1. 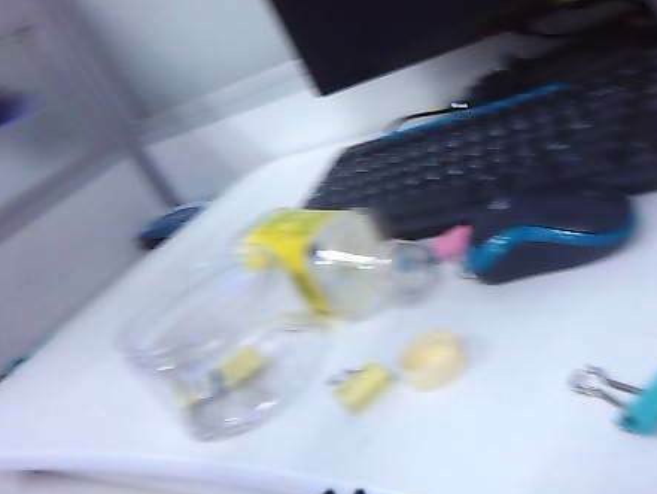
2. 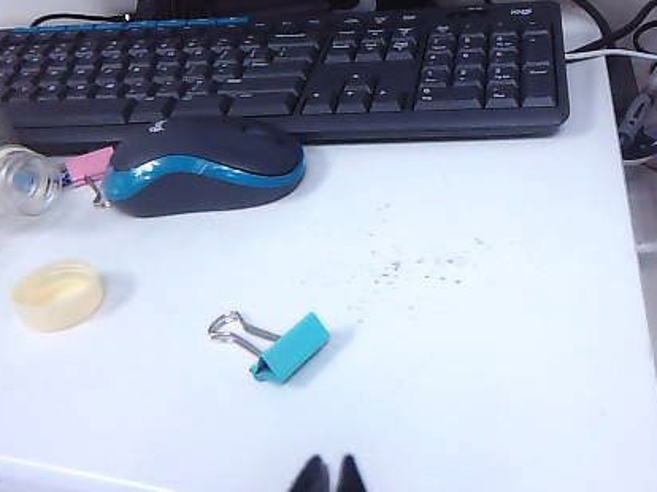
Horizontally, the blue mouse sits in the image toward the left.
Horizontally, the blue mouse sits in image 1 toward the right.
